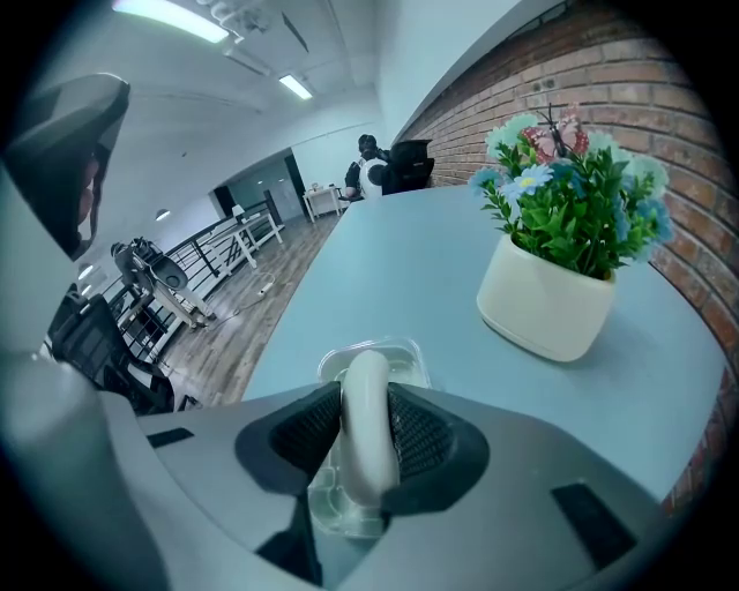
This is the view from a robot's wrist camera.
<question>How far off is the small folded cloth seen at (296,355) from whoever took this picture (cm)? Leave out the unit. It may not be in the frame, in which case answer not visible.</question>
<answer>not visible</answer>
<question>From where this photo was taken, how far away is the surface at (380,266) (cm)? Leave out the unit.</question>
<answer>29.6</answer>
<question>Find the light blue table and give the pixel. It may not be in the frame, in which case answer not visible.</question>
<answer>(381,261)</answer>
